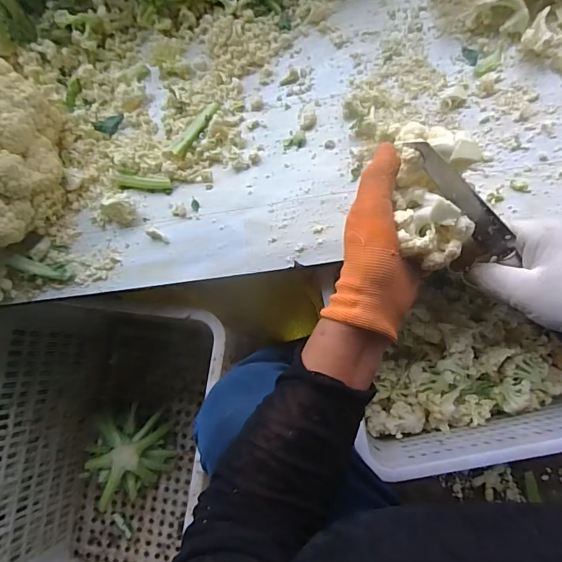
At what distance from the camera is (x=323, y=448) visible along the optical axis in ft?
1.08

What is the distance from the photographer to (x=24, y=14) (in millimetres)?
581

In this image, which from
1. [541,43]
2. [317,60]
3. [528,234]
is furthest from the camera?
[317,60]

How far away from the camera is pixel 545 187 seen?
484 mm

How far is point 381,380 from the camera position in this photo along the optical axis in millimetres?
685

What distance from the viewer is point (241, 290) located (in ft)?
2.24

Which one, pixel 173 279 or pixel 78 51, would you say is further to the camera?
pixel 78 51

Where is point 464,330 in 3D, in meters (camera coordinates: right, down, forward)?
(0.280, 0.079, 0.646)

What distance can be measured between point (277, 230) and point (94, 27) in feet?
1.12

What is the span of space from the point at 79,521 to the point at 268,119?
771mm

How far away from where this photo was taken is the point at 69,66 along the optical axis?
0.60 metres

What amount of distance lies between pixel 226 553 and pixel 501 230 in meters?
0.29

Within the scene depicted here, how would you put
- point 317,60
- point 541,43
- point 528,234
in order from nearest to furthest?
point 528,234 → point 541,43 → point 317,60

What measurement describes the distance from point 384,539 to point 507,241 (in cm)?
22.5

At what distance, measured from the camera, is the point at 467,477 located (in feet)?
2.37

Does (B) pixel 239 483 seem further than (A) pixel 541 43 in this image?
No

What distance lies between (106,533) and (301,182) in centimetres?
71.5

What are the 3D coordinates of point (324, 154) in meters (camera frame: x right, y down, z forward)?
(0.054, -0.146, 0.540)

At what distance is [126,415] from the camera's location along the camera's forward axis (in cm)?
78.4

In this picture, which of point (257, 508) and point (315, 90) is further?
point (315, 90)

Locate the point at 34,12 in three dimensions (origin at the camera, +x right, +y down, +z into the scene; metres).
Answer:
(-0.295, -0.319, 0.592)

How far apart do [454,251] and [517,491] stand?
1.999ft

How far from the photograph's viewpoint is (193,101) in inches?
22.63
